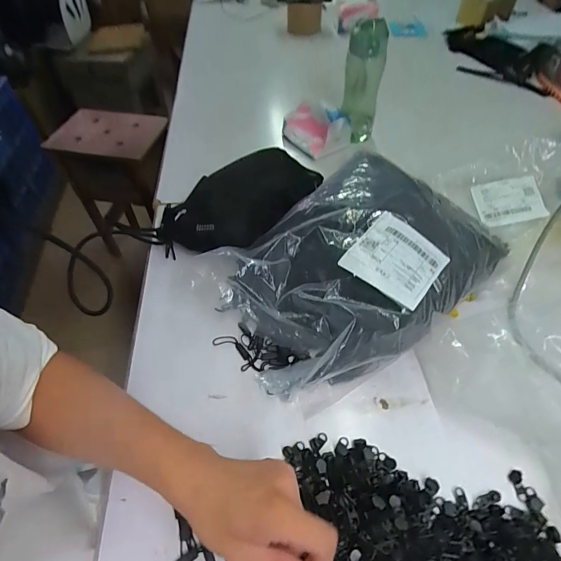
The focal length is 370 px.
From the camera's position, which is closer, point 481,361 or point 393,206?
point 481,361

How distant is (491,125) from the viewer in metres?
1.108

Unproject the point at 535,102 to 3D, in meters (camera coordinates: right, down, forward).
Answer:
(0.689, -0.481, 0.987)

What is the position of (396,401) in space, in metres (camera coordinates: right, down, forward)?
(0.138, 0.143, 0.432)

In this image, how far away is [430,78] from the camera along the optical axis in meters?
1.210

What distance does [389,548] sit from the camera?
1.092 feet

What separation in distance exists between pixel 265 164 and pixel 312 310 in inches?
11.53

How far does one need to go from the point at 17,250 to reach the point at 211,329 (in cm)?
153.9

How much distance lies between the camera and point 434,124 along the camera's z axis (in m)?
1.358

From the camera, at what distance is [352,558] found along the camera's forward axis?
0.330 meters

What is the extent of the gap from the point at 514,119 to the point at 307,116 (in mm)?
721

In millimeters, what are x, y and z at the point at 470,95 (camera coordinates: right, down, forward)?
(554, -540, 1067)

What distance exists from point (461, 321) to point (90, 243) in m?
1.432

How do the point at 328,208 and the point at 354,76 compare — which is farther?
the point at 354,76

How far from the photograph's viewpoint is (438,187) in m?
0.633

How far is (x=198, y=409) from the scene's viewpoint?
1.413 ft

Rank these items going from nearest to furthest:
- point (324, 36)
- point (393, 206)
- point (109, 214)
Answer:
point (393, 206), point (324, 36), point (109, 214)

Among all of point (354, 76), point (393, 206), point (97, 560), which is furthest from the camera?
point (354, 76)

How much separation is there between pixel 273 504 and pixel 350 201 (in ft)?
1.172

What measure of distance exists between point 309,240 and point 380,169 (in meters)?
0.168

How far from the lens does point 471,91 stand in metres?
1.041

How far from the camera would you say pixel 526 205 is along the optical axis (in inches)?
23.45

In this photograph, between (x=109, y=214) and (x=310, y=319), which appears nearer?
(x=310, y=319)
